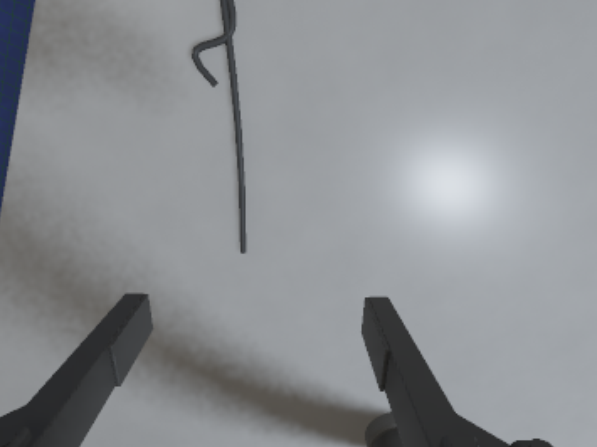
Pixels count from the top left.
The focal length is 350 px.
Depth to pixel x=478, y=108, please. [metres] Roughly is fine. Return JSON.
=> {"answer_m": 0.33}
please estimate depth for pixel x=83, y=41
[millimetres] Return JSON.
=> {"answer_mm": 294}
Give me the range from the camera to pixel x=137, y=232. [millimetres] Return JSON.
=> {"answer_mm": 364}
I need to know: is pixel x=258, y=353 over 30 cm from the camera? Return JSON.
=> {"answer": true}
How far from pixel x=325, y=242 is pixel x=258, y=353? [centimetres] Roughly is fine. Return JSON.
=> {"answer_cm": 17}
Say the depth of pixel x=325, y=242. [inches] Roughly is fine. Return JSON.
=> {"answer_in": 15}
